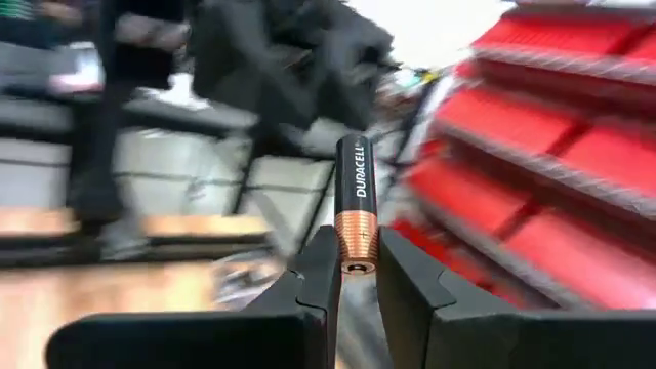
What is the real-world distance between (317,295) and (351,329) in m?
1.759

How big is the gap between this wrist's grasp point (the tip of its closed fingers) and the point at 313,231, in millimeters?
1792

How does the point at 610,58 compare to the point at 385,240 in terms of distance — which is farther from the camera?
the point at 610,58

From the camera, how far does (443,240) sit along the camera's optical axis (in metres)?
1.575

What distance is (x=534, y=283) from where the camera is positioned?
1119 mm

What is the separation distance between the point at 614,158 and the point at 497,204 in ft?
1.345

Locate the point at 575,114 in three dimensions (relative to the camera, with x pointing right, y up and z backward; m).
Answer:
(0.870, 0.247, -1.143)

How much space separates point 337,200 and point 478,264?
1.498 metres

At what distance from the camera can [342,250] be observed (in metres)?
0.095

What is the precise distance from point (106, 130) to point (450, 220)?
1.286m

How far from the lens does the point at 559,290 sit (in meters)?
1.043

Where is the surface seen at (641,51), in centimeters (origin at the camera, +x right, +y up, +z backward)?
(94.6, 40.0, -98.8)

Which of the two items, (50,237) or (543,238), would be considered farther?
(543,238)

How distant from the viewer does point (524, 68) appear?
4.081ft

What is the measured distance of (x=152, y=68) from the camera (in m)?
0.190

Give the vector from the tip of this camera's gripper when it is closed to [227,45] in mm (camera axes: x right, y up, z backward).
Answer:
(-62, 91, -63)

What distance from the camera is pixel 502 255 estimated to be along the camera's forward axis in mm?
1209

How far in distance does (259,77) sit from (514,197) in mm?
1382

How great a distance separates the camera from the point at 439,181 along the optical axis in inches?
61.36

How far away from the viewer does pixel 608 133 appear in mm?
1057

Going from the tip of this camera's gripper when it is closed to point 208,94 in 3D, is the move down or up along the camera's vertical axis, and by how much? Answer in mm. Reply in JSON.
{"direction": "up", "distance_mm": 71}

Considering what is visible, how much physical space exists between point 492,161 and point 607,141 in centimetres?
38.3

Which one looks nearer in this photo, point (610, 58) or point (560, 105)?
point (610, 58)

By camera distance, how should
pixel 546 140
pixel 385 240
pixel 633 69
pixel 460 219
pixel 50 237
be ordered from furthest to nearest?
pixel 460 219 > pixel 546 140 > pixel 633 69 > pixel 50 237 > pixel 385 240

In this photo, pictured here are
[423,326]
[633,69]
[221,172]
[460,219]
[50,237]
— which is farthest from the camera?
[221,172]

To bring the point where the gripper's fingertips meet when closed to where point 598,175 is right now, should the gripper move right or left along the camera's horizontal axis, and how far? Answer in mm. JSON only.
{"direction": "right", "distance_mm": 825}

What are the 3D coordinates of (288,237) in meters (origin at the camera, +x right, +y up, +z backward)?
(-0.286, -0.399, -2.556)
